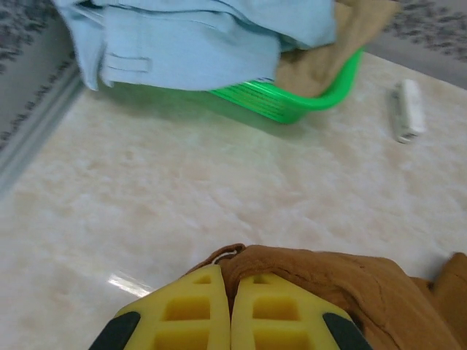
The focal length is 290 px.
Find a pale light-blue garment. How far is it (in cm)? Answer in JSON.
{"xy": [174, 44], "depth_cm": 31.9}
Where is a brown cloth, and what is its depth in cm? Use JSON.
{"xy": [305, 73], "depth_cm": 40.7}
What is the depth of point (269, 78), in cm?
34.4
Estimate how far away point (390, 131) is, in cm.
47.4
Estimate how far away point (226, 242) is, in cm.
36.4
